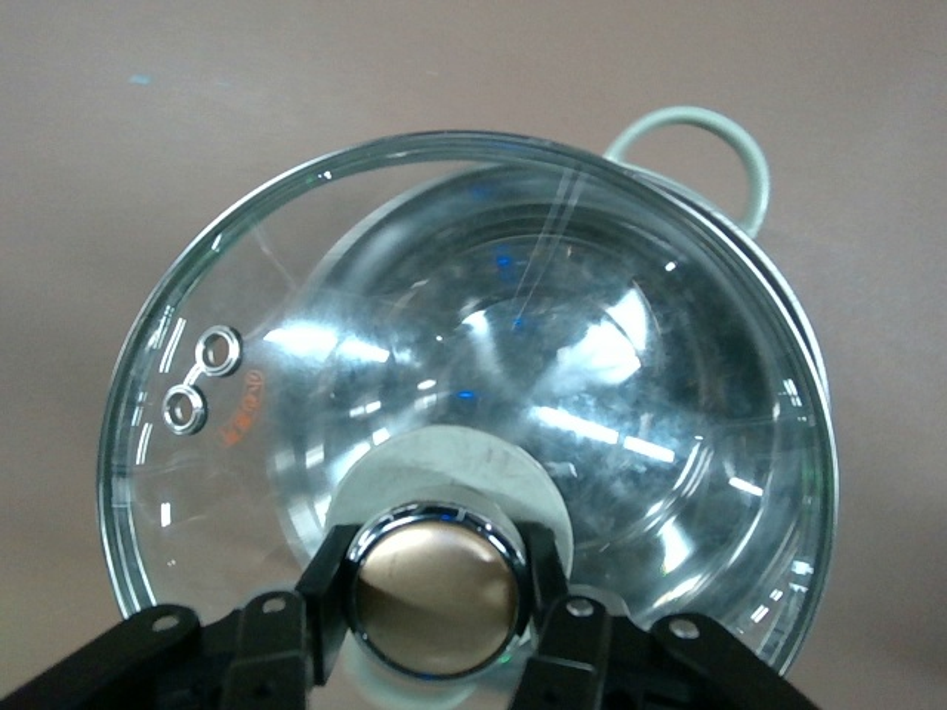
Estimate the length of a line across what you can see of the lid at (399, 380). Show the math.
Actual size ≈ 22.0 cm
Edge pixels: (120, 357), (828, 417)
Size in the image = √((828 − 120)² + (417 − 357)²) = 711 px
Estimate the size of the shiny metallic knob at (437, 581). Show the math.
Actual size ≈ 4.0 cm
Edge pixels: (437, 503), (437, 676)
Size in the image = 676 − 503 = 173 px
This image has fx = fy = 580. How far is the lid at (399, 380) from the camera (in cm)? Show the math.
Distance = focal length × actual size / size in the image = 580 × 22.0 / 711 = 17.9 cm
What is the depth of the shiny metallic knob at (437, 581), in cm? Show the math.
Distance = focal length × actual size / size in the image = 580 × 4.0 / 173 = 13.4 cm
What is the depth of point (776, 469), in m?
0.180
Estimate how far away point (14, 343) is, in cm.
40.1
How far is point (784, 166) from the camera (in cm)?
34.8
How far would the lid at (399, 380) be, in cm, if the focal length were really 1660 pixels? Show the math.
Distance = focal length × actual size / size in the image = 1660 × 22.0 / 711 = 51.4 cm
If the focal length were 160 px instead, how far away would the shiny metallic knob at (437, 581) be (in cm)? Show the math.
Distance = focal length × actual size / size in the image = 160 × 4.0 / 173 = 3.7 cm
